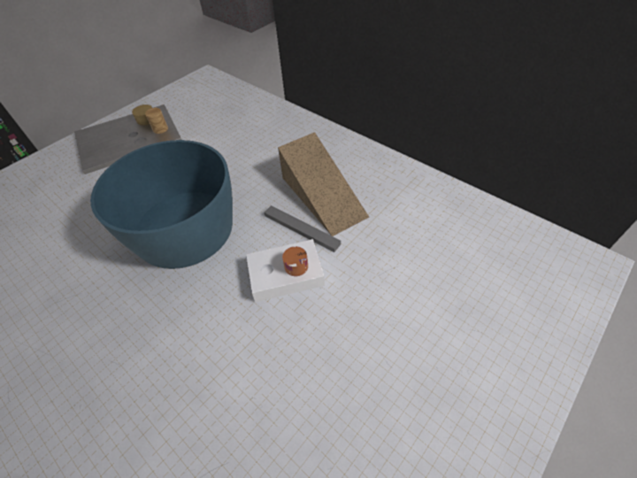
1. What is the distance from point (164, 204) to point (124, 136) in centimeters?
approx. 20.5 centimetres
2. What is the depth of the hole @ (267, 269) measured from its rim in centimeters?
approx. 0.6 centimetres
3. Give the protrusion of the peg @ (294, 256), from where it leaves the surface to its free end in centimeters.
approx. 2.1 centimetres
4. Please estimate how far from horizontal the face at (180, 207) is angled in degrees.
approx. 0 degrees
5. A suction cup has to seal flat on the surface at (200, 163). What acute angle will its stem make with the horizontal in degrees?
approx. 8 degrees
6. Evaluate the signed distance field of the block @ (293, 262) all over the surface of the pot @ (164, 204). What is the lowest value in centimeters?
approx. 4.3 centimetres
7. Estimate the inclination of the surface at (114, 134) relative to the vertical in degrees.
approx. 90 degrees
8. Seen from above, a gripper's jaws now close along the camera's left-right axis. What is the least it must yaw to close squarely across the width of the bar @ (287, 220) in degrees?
approx. 52 degrees
